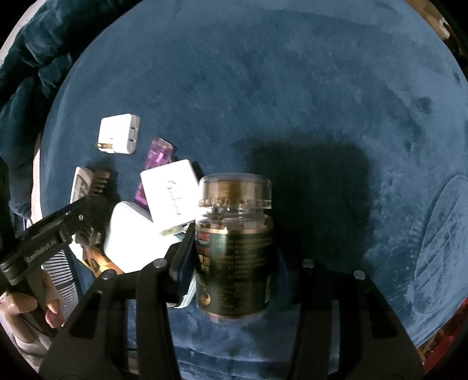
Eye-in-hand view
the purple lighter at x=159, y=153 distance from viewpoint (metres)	0.145
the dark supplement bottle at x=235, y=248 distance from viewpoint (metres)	0.085
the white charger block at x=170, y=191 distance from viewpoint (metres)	0.123
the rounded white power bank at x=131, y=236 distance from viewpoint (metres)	0.132
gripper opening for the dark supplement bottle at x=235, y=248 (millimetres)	43
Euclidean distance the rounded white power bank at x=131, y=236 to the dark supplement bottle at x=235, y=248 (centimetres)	10.0
